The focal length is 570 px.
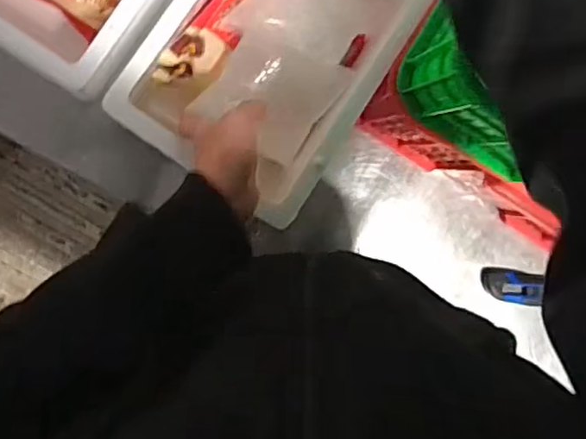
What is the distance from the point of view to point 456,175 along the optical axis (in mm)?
765

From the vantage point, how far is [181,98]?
0.616 metres

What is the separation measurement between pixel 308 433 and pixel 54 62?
1.251ft

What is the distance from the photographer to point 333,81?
61.0 centimetres

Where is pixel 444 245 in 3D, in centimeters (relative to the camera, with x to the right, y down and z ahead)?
(20.4, 2.5, 82.6)

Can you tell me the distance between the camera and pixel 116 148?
0.712 meters

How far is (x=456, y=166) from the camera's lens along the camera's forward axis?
2.338 ft

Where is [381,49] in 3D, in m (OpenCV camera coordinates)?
(0.090, -0.181, 0.584)

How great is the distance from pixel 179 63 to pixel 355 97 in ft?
0.619

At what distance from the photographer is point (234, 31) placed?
0.570 metres

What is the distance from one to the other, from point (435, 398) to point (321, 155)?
0.242 m

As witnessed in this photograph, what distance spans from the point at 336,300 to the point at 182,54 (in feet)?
0.952

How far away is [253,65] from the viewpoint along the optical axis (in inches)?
22.05

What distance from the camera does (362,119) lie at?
2.422 ft

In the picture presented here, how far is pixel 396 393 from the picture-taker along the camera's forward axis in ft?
1.509

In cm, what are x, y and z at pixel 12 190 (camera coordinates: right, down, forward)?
(-71.4, -8.2, 140.5)
